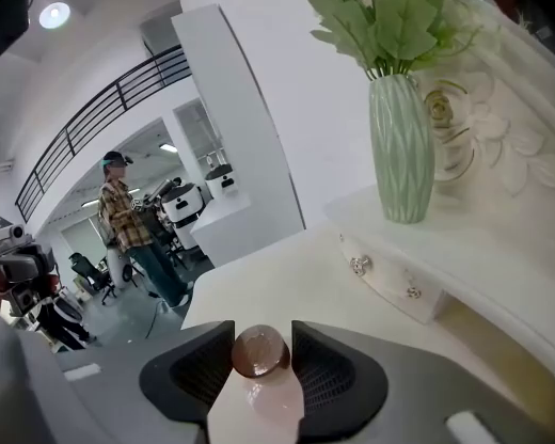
- how far the surface at x=224, y=91 from the surface at x=139, y=191
Answer in m. Leave out the unit.
= 5.44
- Looking at this photo, what's the depth of the surface at x=289, y=141? Answer in m. Leave out the unit.
= 0.65
- Does the surface at x=139, y=191 lie farther from the camera than the surface at x=179, y=221? Yes or no?
= Yes.
- Measure how far the surface at x=179, y=221 and the surface at x=223, y=179 are from each other. Answer in m. Leave out the unit.
= 0.88
